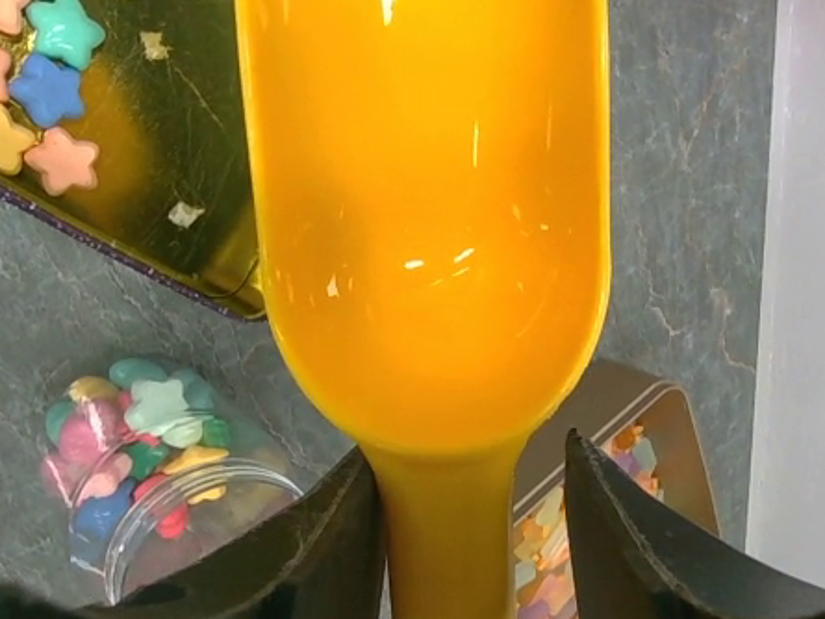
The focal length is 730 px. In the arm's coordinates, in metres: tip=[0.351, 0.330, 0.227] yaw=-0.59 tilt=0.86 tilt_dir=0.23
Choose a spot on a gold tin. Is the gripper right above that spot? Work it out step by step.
Gold tin: pixel (164, 119)
Spot straight below the gripper: (174, 300)
Error right in the picture: about 0.002 m
Error up in the picture: about 0.074 m
Picture right, in the arm's axes = (cos(yaw), sin(yaw)) = (cos(-0.59), sin(-0.59)) = (0.831, -0.556)
Picture up, in the arm's axes = (-sin(yaw), cos(yaw)) = (0.556, 0.831)
Move = error right * picture right + error up * picture up = 0.002 * (0.831, -0.556) + 0.074 * (0.556, 0.831) = (0.043, 0.060) m
Goal = tip + move = (0.351, 0.330) + (0.043, 0.060) = (0.394, 0.390) m
Length of the move = sqrt(0.043^2 + 0.060^2) = 0.074 m
Lined up (within 0.02 m)? 0.074 >= 0.02, so no
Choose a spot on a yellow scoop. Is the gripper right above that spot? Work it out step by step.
Yellow scoop: pixel (423, 47)
Spot straight below the gripper: (174, 300)
Error right in the picture: about -0.012 m, after correcting for the viewing angle (in raw pixels, the point is right of the landing spot)
Error up in the picture: about 0.077 m
Picture right, in the arm's axes = (cos(yaw), sin(yaw)) = (cos(-0.59), sin(-0.59)) = (0.831, -0.556)
Picture up, in the arm's axes = (-sin(yaw), cos(yaw)) = (0.556, 0.831)
Move = error right * picture right + error up * picture up = -0.012 * (0.831, -0.556) + 0.077 * (0.556, 0.831) = (0.033, 0.071) m
Goal = tip + move = (0.351, 0.330) + (0.033, 0.071) = (0.384, 0.401) m
Length of the move = sqrt(0.033^2 + 0.071^2) = 0.078 m
Lined up (within 0.02 m)? 0.078 >= 0.02, so no
